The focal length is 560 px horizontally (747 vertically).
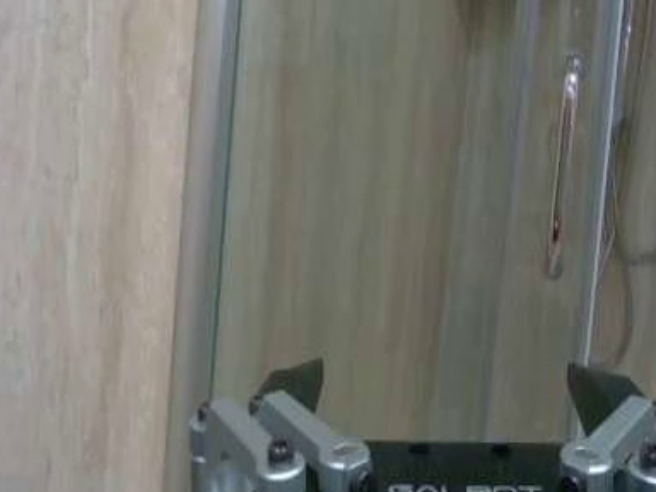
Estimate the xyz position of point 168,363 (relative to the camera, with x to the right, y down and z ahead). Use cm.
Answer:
(-18.1, 10.1, 70.0)

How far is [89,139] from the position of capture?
57.8 cm

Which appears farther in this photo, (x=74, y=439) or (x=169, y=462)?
(x=169, y=462)

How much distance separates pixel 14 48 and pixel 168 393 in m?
0.333

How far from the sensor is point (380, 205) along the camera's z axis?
0.616 metres

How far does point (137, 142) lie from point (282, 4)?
0.204 metres

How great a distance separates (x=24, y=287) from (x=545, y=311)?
481 mm

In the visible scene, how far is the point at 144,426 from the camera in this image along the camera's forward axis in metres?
0.691

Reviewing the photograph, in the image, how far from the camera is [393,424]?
61.6 cm

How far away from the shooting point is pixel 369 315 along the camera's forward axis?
0.630 metres

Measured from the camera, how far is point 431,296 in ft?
1.923

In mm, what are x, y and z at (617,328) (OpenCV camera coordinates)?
(664, 145, 1194)

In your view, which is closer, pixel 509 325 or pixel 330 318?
pixel 509 325

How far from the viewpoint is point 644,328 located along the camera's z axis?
116.1 centimetres

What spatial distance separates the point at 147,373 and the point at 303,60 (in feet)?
1.059

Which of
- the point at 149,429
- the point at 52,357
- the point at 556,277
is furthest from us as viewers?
the point at 149,429

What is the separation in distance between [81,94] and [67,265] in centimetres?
12.4

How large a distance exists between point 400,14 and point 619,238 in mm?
845

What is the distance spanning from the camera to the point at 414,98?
1.925 feet

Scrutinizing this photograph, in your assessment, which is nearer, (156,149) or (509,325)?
(509,325)

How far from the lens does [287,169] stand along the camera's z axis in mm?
684

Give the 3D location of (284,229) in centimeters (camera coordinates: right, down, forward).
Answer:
(-4.8, -1.6, 69.1)

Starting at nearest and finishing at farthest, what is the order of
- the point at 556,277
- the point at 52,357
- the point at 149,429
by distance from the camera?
the point at 556,277 < the point at 52,357 < the point at 149,429
